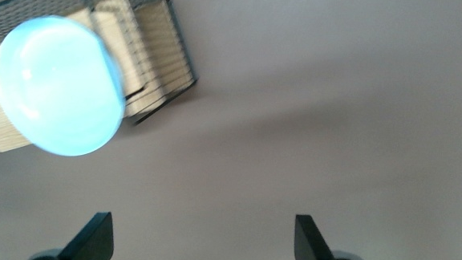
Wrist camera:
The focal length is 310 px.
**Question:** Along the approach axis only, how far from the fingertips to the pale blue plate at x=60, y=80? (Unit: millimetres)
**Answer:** 268 mm

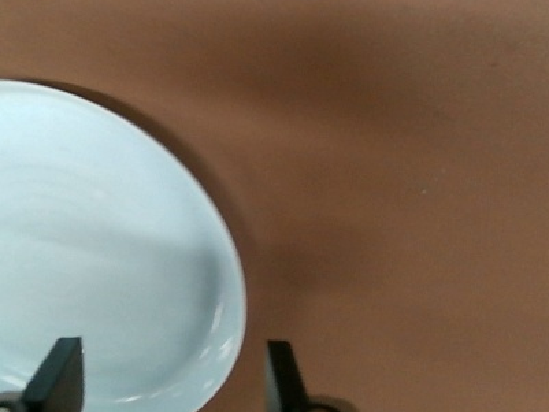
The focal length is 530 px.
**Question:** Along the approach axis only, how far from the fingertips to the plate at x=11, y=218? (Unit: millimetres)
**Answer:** 80 mm

